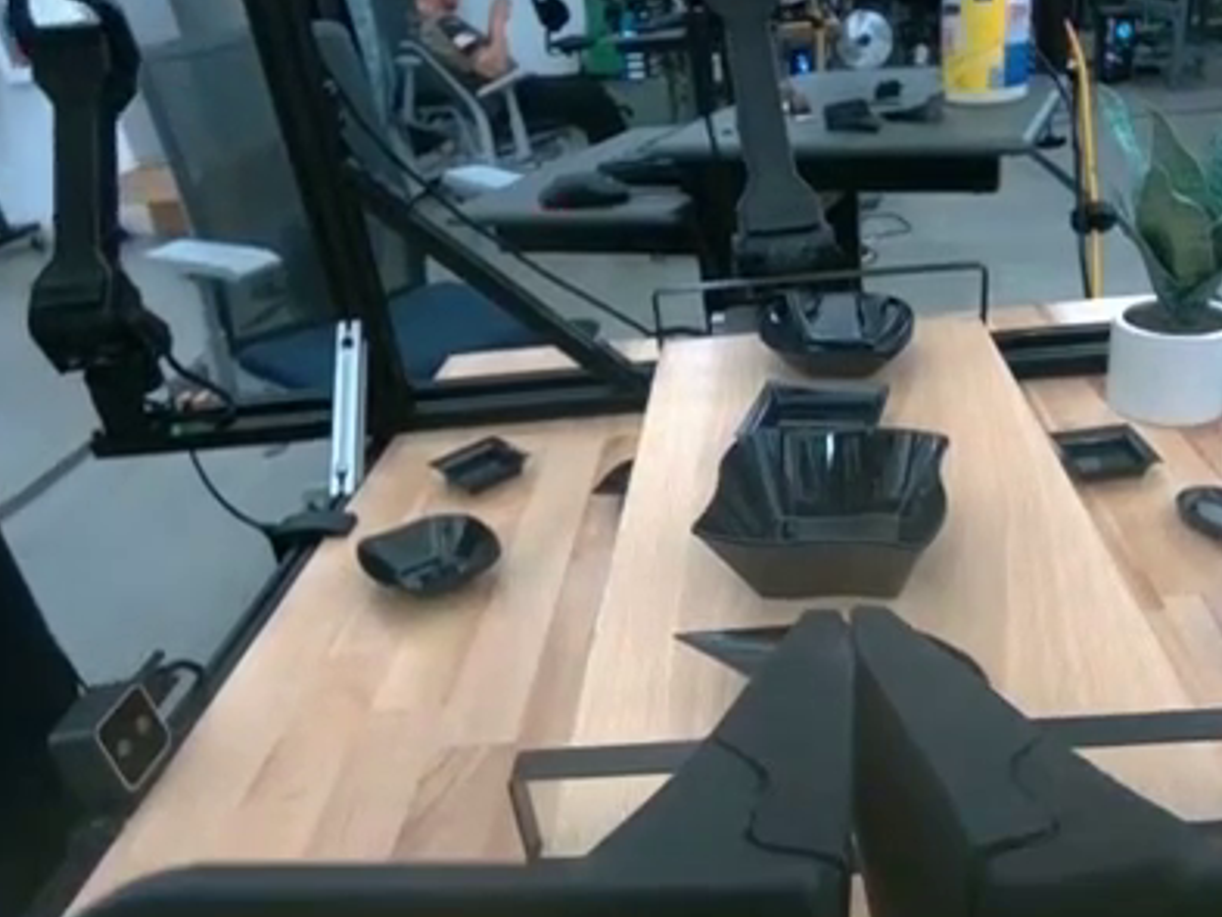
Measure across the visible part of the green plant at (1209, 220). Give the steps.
Actual span ≈ 15.0 cm
Opposite edges: (1198, 330), (1219, 126)
Span in the image = sqrt((1219 - 1198)^2 + (330 - 126)^2) = 205 px
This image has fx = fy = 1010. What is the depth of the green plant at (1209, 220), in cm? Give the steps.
Depth = focal length * actual span / span in the image = 1010 * 15.0 / 205 = 73.9 cm
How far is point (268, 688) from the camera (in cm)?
59.7
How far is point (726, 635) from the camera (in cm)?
33.0
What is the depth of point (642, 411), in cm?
89.0
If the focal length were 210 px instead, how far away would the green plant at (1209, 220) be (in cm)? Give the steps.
Depth = focal length * actual span / span in the image = 210 * 15.0 / 205 = 15.4 cm
